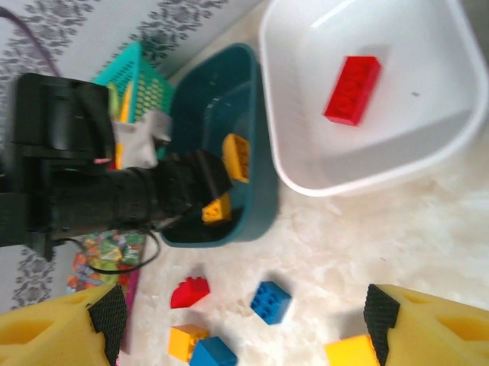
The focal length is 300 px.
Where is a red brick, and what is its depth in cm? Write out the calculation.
Position in the image: (352, 89)
Opposite edges: (339, 123), (368, 55)
Size in the image = sqrt((368 - 339)^2 + (123 - 55)^2) = 74 px
Physical size ≈ 6.8 cm
Depth = focal length * physical size / size in the image = 300 * 6.8 / 74 = 27.6 cm
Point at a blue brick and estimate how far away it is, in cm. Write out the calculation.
Position in the image: (271, 300)
Opposite edges: (262, 319), (279, 286)
Size in the image = sqrt((279 - 262)^2 + (319 - 286)^2) = 37 px
Physical size ≈ 3.6 cm
Depth = focal length * physical size / size in the image = 300 * 3.6 / 37 = 29.2 cm
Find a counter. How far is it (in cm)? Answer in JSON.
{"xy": [428, 252], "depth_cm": 23.9}
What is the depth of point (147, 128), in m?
0.32
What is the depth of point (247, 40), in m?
0.45
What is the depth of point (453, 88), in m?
0.25
